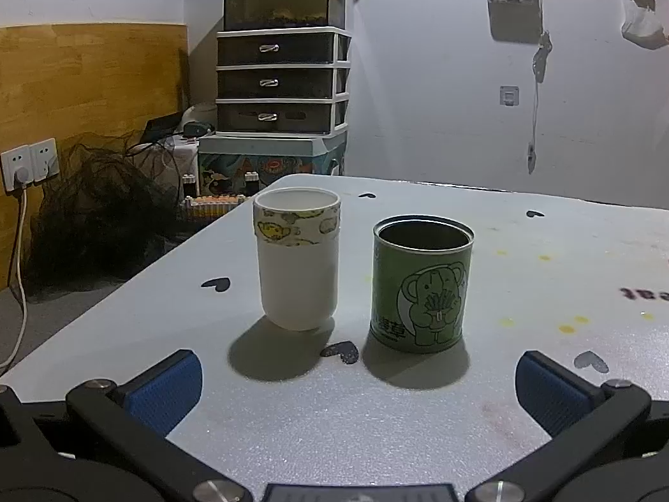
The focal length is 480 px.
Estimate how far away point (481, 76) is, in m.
1.251
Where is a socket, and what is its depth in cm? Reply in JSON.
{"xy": [29, 164], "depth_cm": 84.4}
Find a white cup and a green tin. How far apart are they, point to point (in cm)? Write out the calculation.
White cup: pixel (297, 264), depth ≈ 33.6 cm
Green tin: pixel (421, 283), depth ≈ 32.3 cm
Gap across the image ≈ 8.7 cm
Depth gap = 33.6 - 32.3 = 1.3 cm
Total distance = √(gap across the image² + depth gap²) = √(8.7² + 1.3²) = 8.8 cm
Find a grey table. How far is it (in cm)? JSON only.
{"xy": [487, 416], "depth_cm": 27.7}
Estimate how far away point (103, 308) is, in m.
0.384
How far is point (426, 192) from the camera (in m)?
0.743
